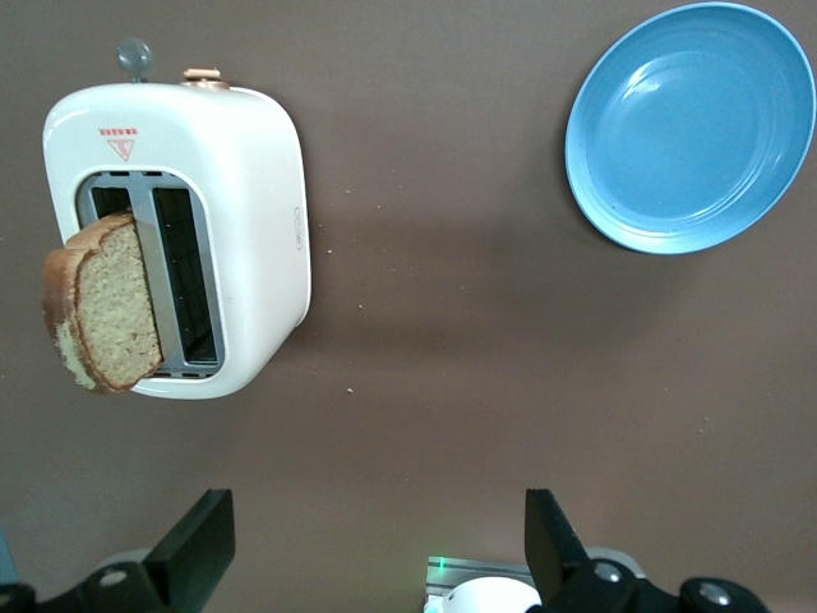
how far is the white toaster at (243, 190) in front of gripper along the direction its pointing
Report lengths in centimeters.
17.8
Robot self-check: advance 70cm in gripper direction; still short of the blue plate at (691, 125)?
no
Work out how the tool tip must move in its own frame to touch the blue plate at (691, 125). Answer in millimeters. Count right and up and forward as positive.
+251, +200, +279
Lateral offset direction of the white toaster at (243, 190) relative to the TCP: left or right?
left
